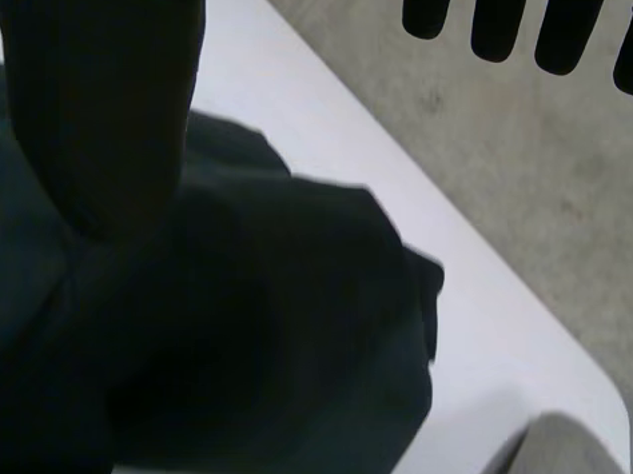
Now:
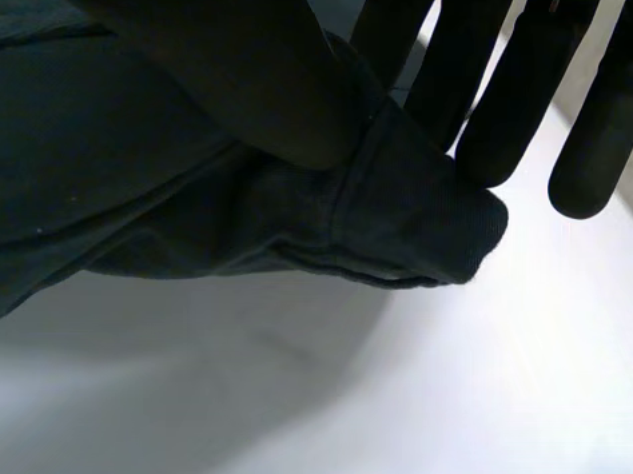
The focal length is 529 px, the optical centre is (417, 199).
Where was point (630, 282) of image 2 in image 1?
[430, 245]
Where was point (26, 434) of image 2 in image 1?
out of view
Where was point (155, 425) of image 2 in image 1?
out of view
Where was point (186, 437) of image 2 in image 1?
out of view
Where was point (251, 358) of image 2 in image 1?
out of view
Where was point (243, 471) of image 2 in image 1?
out of view
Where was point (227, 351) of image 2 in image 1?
out of view
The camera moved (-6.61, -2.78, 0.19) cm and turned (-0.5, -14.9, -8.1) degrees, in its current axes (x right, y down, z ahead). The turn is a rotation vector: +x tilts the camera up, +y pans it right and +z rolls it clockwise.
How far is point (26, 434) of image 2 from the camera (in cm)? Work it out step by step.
Same point in image 1: out of view, so can't triangulate
Estimated depth ≈ 18.3 cm
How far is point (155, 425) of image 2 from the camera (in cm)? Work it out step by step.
Same point in image 1: out of view, so can't triangulate
Estimated depth ≈ 20.6 cm
